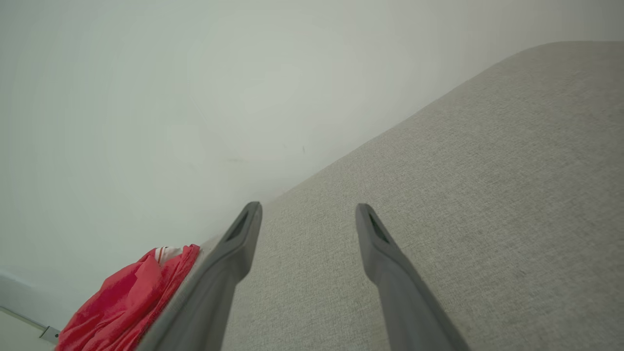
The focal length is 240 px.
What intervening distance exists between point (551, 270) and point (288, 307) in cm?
19.9

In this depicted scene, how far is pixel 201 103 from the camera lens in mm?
536

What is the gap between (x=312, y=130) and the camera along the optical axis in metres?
0.569

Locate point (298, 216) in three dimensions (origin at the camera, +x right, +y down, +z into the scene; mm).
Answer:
(-17, 58, 339)

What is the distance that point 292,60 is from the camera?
0.498 metres

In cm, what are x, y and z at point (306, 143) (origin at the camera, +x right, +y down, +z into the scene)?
(-0.8, -7.6, 58.5)

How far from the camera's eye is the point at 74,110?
0.538m

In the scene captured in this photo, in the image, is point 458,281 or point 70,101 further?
point 70,101

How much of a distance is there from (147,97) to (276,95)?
286mm

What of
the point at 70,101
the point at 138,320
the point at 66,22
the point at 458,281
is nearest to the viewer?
the point at 458,281

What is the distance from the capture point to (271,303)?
24.1 centimetres

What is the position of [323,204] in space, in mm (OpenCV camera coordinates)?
(18, 39, 324)

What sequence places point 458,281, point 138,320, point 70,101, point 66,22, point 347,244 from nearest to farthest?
point 458,281 → point 347,244 → point 138,320 → point 66,22 → point 70,101

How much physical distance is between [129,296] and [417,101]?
0.671 m

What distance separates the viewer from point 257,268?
0.301 m

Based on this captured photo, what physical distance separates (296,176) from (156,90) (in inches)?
14.61

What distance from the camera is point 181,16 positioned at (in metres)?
0.455

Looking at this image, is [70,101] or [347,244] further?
[70,101]

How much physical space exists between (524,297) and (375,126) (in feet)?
1.543

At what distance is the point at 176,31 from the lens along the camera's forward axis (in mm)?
467

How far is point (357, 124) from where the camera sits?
0.564 meters

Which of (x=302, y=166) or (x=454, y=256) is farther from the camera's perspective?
(x=302, y=166)

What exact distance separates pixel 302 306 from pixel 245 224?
6.35 inches
